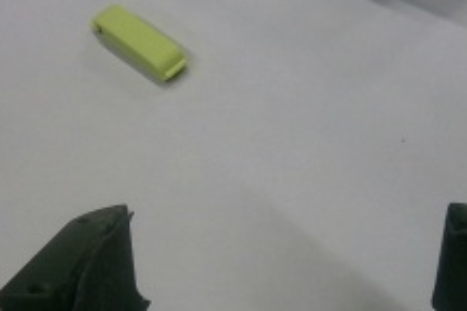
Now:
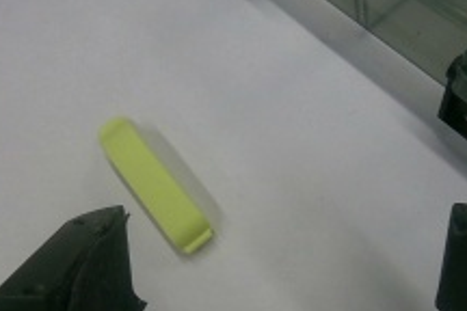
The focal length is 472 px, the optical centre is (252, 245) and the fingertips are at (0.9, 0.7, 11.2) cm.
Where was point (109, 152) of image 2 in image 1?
[101, 24]
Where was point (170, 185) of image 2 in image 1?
[150, 33]
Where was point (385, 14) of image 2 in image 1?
out of view
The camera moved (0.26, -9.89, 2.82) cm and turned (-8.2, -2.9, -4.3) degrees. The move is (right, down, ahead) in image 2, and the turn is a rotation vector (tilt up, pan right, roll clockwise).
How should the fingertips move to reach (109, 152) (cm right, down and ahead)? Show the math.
Same point in image 1: (101, 24)
Lens distortion: small
With the camera's turn undone = (101, 24) rotated by (8.2, 2.9, 4.3) degrees = (136, -72)
Disparity in y = -72 − 152 = -224 px
Pixels from centre = -72 − 245 = -317 px
Depth = (focal length × move down − pixels from centre × move ahead) ÷ disparity = (472 × (-9.89) − (-317) × 2.82) ÷ (-224) = (-4668.08 − (-893.94)) ÷ (-224) = -3774.14 ÷ (-224) = 16.8 cm
Right of the camera = (x − centre x) × depth ÷ focal length = (109 − 252) × 16.8 ÷ 472 = -5.1 cm
Down from the camera = (y − centre y) × depth ÷ focal length = (152 − 245) × 16.8 ÷ 472 = -3.3 cm
Offset = (right, down, depth) − fingertips = (-5.1, -3.3, 16.8) − (0.9, 0.7, 11.2) = (-6.0, -4.0, 5.6) cm
Would the fingertips close on that exact spot? no
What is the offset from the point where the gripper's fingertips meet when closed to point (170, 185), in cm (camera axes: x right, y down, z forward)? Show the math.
Same point in image 1: (150, 33)
Lens distortion: small
With the camera's turn undone = (150, 33) rotated by (8.2, 2.9, 4.3) degrees = (187, -59)
Disparity in y = -59 − 185 = -244 px
Pixels from centre = -59 − 245 = -304 px
Depth = (focal length × move down − pixels from centre × move ahead) ÷ disparity = (472 × (-9.89) − (-304) × 2.82) ÷ (-244) = (-4668.08 − (-857.28)) ÷ (-244) = -3810.8 ÷ (-244) = 15.6 cm
Right of the camera = (x − centre x) × depth ÷ focal length = (170 − 252) × 15.6 ÷ 472 = -2.7 cm
Down from the camera = (y − centre y) × depth ÷ focal length = (185 − 245) × 15.6 ÷ 472 = -2.0 cm
Offset = (right, down, depth) − fingertips = (-2.7, -2.0, 15.6) − (0.9, 0.7, 11.2) = (-3.6, -2.7, 4.4) cm
Would the fingertips close on that exact spot? no
